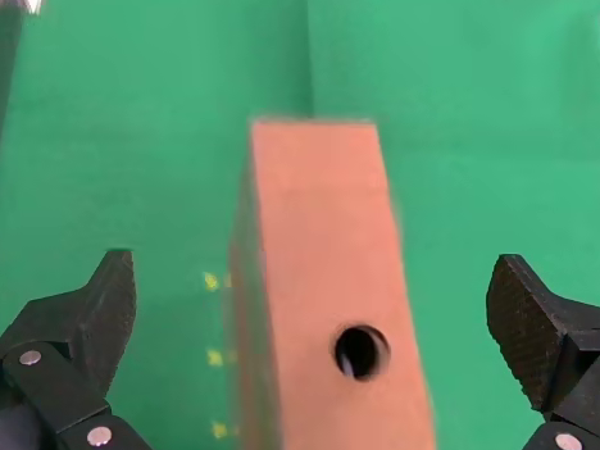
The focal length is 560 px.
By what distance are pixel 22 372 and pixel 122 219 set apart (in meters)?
0.347

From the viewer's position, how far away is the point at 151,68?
19.14 inches

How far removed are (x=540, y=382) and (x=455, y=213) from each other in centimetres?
35.7

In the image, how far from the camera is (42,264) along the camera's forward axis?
410 mm

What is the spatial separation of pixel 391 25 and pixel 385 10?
0.018 metres

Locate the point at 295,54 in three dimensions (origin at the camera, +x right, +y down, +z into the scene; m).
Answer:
(-0.005, -0.154, 0.509)

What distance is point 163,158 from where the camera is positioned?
0.453 metres

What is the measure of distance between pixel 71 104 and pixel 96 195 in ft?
0.299

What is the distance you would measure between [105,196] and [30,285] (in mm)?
87

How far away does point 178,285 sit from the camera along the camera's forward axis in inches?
16.37

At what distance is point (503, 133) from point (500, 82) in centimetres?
5.6

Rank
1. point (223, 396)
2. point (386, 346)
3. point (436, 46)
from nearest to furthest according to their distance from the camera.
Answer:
1. point (386, 346)
2. point (223, 396)
3. point (436, 46)

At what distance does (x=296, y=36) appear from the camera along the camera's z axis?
1.697 ft

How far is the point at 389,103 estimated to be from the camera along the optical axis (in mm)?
504

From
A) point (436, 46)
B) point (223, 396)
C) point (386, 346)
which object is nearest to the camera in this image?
point (386, 346)

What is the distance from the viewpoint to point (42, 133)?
45.4 centimetres

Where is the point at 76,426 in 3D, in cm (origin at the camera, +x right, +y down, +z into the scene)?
(-3.4, 3.1, 8.3)

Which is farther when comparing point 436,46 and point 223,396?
point 436,46

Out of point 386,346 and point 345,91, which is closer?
point 386,346

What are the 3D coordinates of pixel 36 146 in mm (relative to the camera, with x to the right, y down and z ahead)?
(-215, -64, 449)

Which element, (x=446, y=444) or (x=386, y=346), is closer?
(x=386, y=346)

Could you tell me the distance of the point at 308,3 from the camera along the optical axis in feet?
1.775

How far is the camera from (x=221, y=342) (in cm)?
40.4
